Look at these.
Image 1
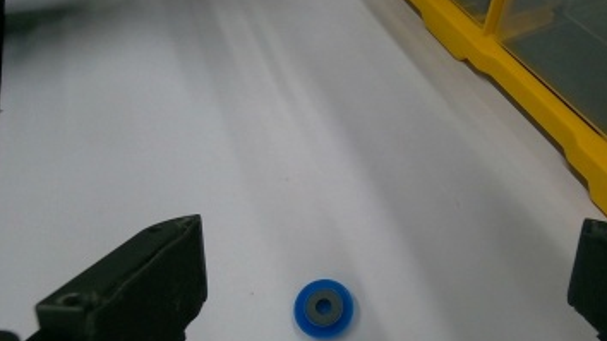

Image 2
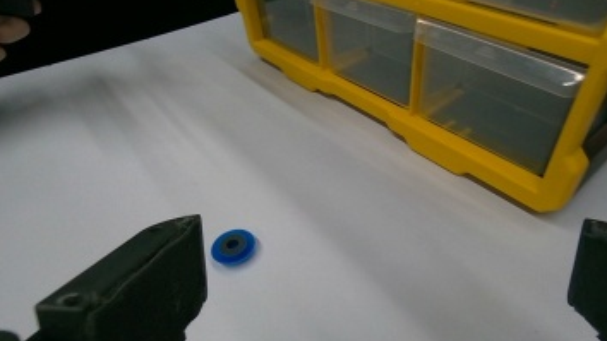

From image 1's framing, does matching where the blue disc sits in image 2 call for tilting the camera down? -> yes
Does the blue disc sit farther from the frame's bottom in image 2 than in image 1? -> yes
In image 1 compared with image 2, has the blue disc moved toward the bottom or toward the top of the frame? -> toward the bottom
